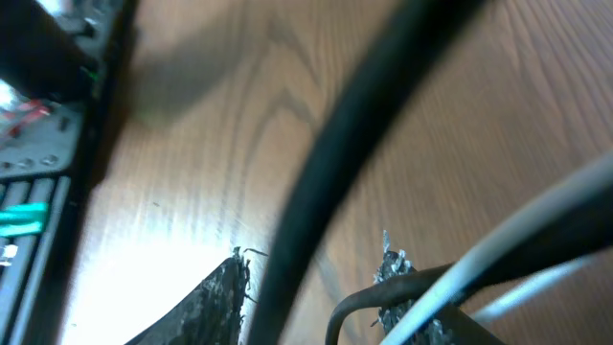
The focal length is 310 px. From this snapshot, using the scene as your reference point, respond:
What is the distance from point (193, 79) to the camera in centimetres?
30.7

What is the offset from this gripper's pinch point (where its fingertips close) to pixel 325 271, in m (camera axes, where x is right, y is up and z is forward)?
(0.015, -0.034, 0.118)

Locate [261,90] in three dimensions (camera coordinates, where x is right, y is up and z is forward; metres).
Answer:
(-0.040, 0.075, 0.293)

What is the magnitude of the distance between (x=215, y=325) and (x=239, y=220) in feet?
0.513

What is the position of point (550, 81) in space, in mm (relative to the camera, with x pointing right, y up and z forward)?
(217, 78, 271)

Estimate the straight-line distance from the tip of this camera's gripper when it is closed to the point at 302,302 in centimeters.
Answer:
12.2

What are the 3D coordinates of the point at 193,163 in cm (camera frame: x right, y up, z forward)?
(-9.2, 0.6, 26.2)

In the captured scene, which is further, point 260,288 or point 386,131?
point 386,131

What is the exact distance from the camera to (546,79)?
0.273 meters

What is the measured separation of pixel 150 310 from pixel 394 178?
19.8cm

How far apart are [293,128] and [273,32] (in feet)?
0.421

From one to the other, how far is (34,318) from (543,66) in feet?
1.453

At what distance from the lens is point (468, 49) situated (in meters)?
0.296

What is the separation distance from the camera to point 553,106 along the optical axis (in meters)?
0.259

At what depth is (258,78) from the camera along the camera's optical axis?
0.300 metres

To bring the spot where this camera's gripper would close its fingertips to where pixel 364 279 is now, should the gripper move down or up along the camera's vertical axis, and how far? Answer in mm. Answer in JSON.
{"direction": "down", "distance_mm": 38}

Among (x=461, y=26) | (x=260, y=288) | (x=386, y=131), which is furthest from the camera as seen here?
(x=461, y=26)

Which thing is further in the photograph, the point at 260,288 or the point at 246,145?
the point at 246,145

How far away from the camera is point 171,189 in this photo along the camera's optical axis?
25.2cm

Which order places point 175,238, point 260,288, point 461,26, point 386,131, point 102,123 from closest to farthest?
point 260,288 < point 175,238 < point 386,131 < point 102,123 < point 461,26

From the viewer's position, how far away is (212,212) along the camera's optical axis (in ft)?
0.787

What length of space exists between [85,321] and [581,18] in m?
0.500

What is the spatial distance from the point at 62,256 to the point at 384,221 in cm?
23.7

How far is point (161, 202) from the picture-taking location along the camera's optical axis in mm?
247

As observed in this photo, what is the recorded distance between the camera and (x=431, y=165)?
0.243 metres

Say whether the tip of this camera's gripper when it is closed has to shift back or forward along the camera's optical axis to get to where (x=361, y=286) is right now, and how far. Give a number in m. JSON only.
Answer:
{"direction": "forward", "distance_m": 0.112}

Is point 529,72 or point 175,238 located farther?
point 529,72
